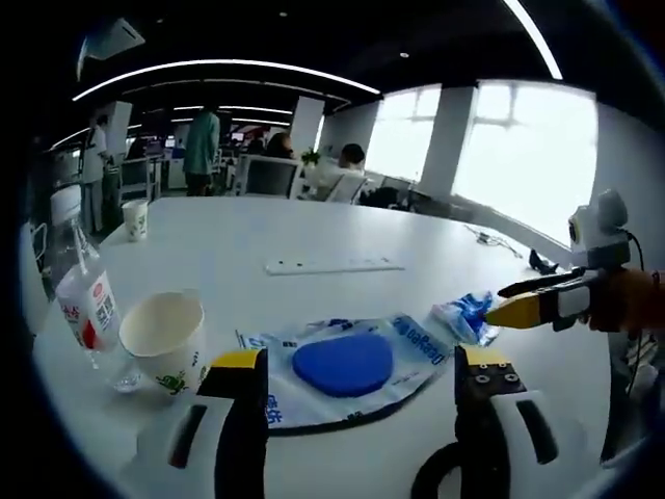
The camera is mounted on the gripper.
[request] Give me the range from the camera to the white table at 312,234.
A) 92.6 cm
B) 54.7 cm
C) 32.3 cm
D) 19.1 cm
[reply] B
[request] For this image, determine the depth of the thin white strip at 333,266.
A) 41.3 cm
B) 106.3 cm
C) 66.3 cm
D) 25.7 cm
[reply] A
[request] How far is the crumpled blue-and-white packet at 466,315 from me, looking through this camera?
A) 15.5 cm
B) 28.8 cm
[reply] B
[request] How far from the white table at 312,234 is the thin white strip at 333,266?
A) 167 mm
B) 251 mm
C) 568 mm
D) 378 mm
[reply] A
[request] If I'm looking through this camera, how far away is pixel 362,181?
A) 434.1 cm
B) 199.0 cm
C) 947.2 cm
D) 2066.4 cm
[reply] B
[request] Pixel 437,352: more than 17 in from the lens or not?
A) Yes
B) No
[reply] B
